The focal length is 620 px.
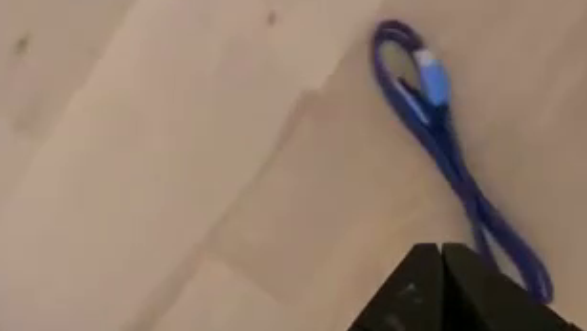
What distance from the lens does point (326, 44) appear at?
0.284 meters

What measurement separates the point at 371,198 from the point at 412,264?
203 millimetres

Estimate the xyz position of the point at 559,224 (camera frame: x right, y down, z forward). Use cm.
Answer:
(12.6, 2.8, 28.0)

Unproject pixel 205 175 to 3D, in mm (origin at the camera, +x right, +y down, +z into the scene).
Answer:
(-40, 5, 299)

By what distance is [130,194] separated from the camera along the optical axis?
30.5cm

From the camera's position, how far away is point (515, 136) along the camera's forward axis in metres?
0.278

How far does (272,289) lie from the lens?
11.90 inches

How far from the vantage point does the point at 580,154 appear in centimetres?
27.5

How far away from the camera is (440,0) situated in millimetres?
275

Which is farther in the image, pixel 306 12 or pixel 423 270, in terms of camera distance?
pixel 306 12

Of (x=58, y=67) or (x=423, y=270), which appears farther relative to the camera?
(x=58, y=67)

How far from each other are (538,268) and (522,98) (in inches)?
3.18

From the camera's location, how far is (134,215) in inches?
12.06

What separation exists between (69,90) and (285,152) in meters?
0.104

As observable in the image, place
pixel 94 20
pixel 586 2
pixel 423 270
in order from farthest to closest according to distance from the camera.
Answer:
pixel 94 20 > pixel 586 2 > pixel 423 270

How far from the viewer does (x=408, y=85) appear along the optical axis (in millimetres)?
280

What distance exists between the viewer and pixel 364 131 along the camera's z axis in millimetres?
287

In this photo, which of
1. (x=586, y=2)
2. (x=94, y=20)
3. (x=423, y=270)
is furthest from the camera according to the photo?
(x=94, y=20)

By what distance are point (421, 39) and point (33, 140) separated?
0.614ft

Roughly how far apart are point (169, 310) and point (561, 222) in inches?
7.60

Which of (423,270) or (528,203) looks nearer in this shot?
(423,270)

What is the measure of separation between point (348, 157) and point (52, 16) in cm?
15.0

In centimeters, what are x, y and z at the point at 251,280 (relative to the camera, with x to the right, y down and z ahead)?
(-1.9, 5.5, 30.3)
